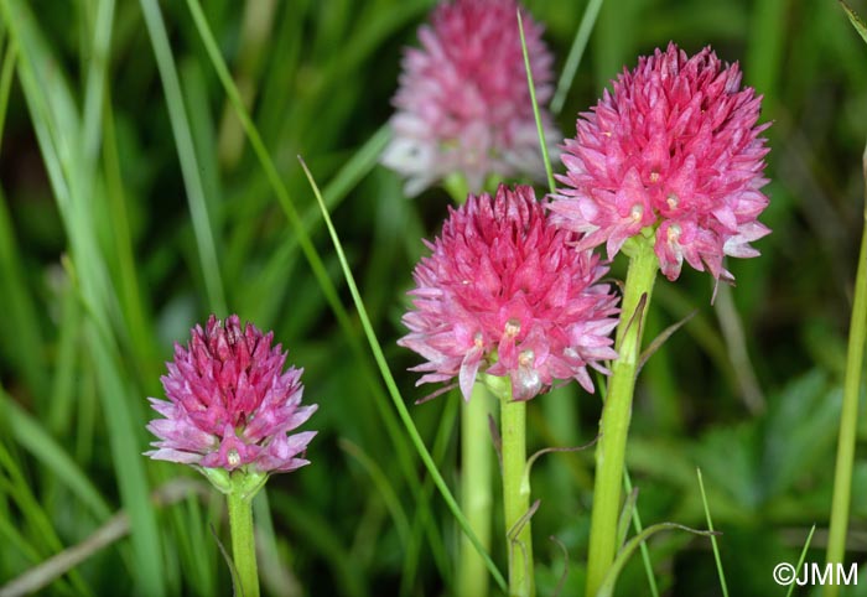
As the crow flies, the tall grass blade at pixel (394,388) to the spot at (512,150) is 7.3 cm.
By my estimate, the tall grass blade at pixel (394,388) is 18.3 cm from the camera.
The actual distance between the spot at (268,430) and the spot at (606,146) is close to 4.5 cm.
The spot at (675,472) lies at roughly 25.2 cm from the camera.
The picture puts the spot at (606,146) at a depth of 17.4 cm.
